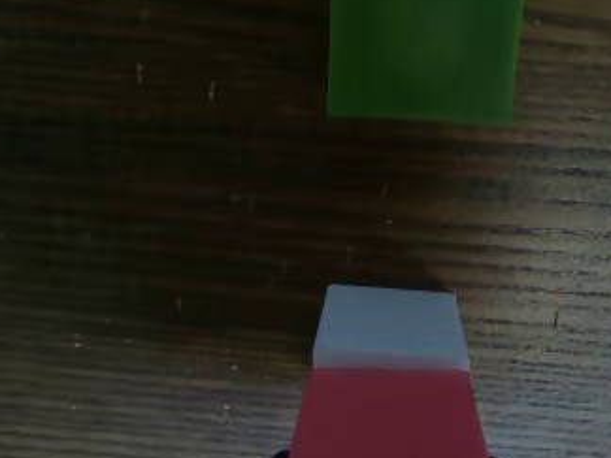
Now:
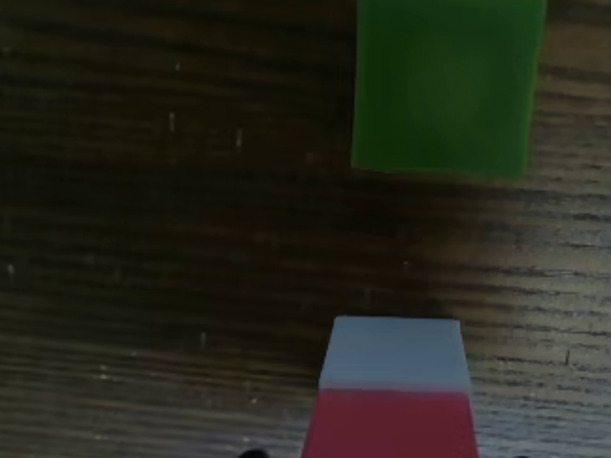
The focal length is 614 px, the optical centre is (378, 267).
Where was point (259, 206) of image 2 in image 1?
[234, 163]
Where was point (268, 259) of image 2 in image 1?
[245, 219]
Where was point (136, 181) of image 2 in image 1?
[104, 138]
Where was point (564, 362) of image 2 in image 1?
[553, 324]
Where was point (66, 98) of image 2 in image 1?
[27, 49]
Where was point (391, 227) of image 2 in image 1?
[372, 184]
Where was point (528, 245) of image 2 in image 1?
[515, 202]
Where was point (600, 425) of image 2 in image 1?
[589, 387]
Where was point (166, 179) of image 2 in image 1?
[136, 136]
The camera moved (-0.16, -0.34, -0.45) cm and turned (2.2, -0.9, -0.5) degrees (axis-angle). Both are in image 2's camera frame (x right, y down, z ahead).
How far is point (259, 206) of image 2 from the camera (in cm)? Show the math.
Same point in image 1: (234, 163)
Lens distortion: small
Without the rotation = (234, 163) rotated by (-2.2, 0.9, 0.5) degrees = (246, 186)
Disparity in y = 186 − 206 = -20 px
Pixels from centre = 186 − 267 = -81 px
Depth = (focal length × move down − pixels from centre × move ahead) ÷ disparity = (614 × (-0.34) − (-81) × (-0.45)) ÷ (-20) = (-208.76 − 36.45) ÷ (-20) = -245.21 ÷ (-20) = 12.3 cm
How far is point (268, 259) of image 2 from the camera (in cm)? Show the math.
Same point in image 1: (245, 219)
Lens distortion: small
Without the rotation = (245, 219) rotated by (-2.2, 0.9, 0.5) degrees = (256, 242)
Disparity in y = 242 − 259 = -17 px
Pixels from centre = 242 − 267 = -25 px
Depth = (focal length × move down − pixels from centre × move ahead) ÷ disparity = (614 × (-0.34) − (-25) × (-0.45)) ÷ (-17) = (-208.76 − 11.25) ÷ (-17) = -220.01 ÷ (-17) = 12.9 cm
